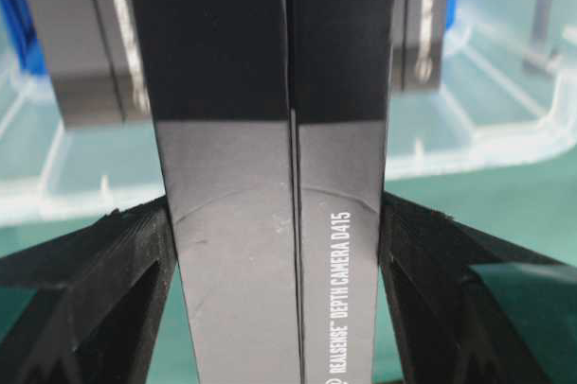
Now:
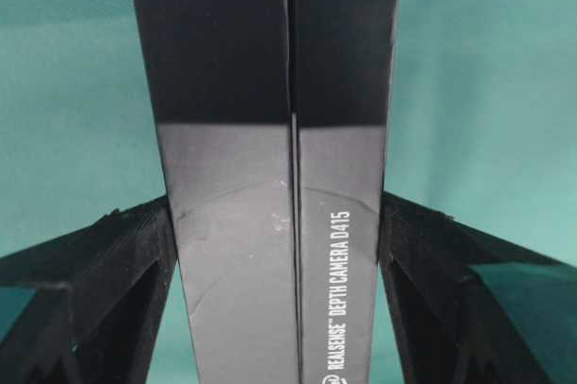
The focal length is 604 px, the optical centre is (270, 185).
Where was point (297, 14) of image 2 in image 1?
moved
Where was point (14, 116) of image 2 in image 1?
hidden
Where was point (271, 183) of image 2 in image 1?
moved
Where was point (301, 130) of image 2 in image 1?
moved
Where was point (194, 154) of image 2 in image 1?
moved
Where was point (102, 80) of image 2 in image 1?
hidden
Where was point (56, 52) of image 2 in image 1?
hidden
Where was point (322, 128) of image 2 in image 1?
moved
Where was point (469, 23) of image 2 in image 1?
hidden
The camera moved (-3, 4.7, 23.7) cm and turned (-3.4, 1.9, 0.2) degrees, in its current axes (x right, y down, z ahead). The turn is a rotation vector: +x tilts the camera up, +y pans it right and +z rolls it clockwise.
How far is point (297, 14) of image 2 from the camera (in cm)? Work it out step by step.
In image 1: it moved, so can't triangulate
Estimated depth ≈ 13.1 cm
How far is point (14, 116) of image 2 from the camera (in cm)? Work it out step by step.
In image 1: hidden, so can't triangulate
Estimated depth ≈ 25.2 cm
